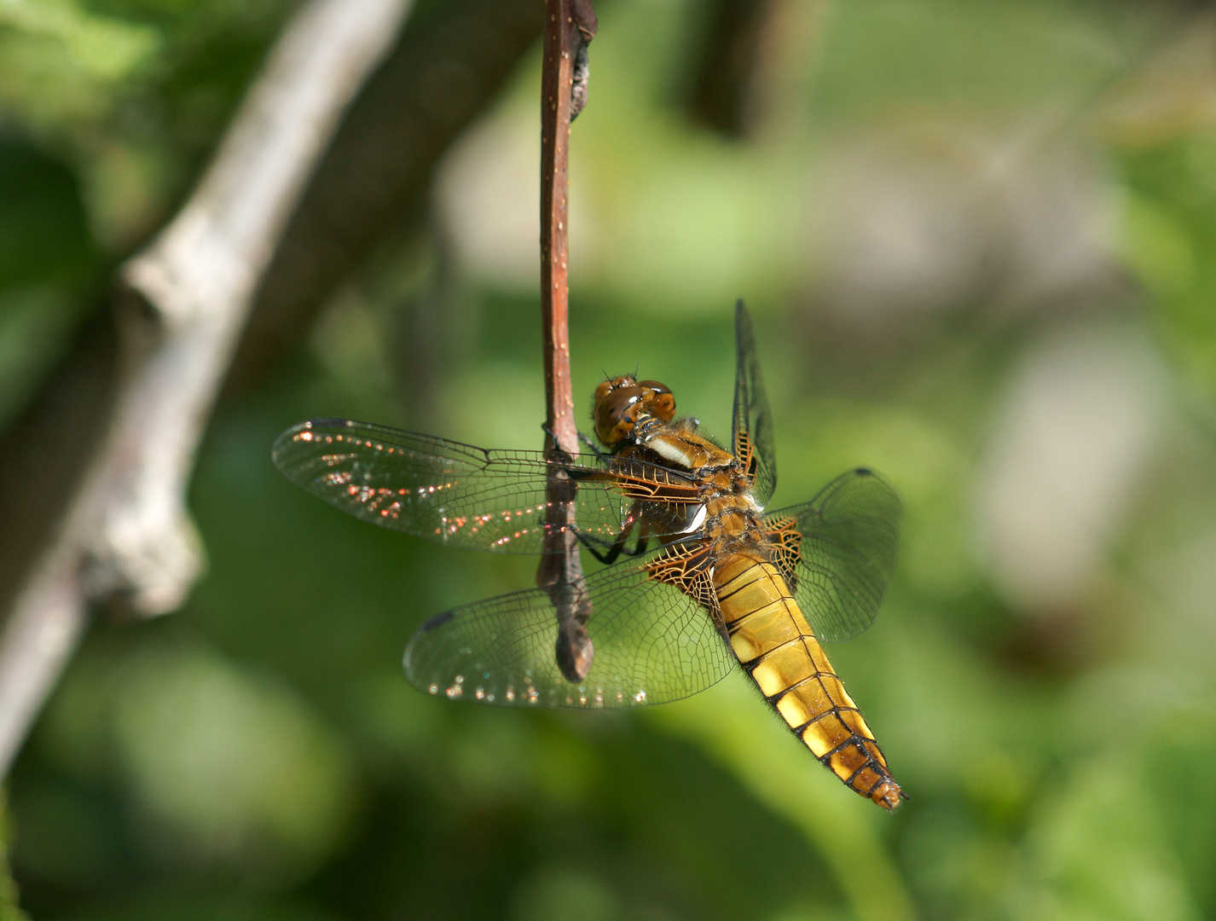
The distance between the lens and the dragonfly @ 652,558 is 6 inches.
